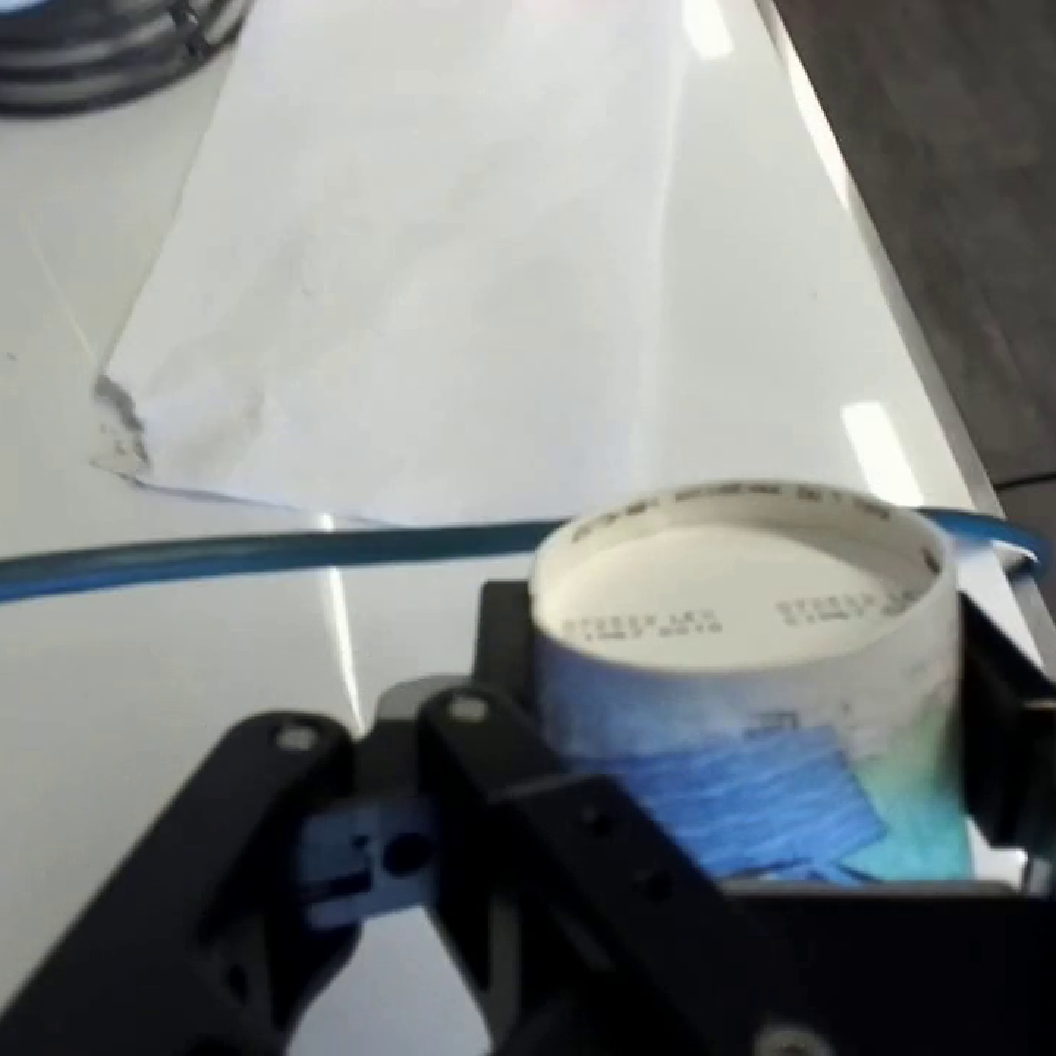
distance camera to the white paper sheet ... 39.4 centimetres.
